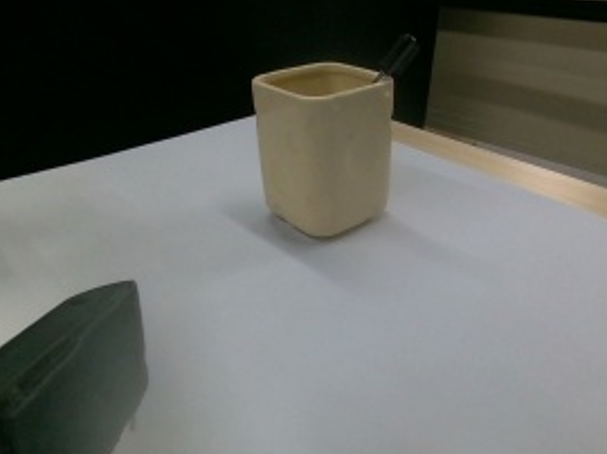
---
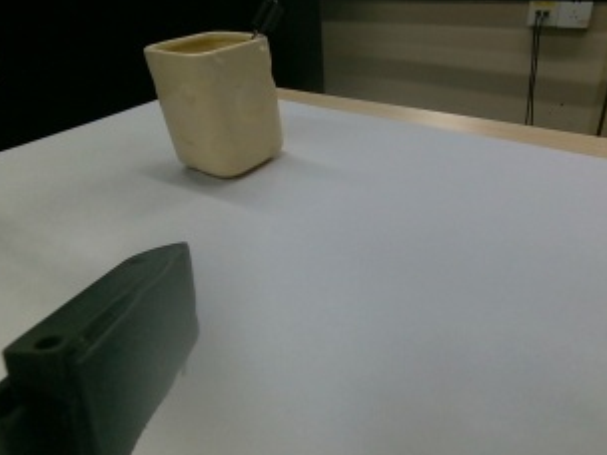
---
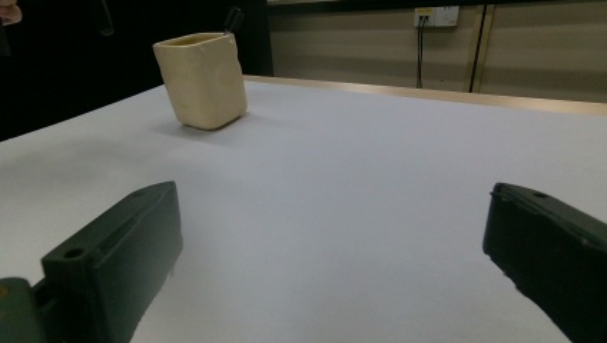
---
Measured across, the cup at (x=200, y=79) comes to 9.5 cm.
